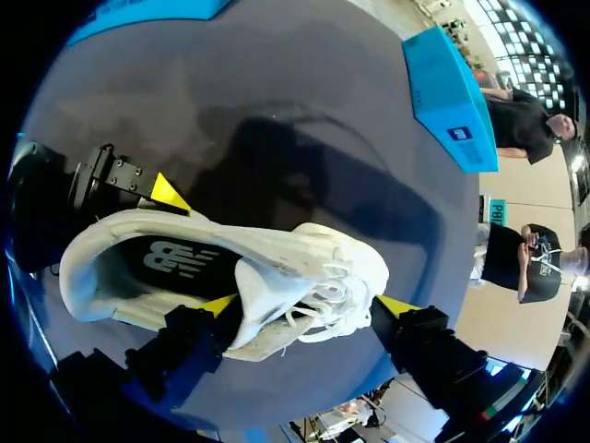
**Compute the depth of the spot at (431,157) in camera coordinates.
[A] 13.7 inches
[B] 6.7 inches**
A

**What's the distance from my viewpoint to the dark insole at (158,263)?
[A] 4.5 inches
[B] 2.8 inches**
A

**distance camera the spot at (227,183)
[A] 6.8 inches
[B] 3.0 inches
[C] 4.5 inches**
A

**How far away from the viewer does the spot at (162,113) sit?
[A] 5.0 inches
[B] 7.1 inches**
A

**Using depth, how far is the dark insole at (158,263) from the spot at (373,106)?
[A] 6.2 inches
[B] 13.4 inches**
B

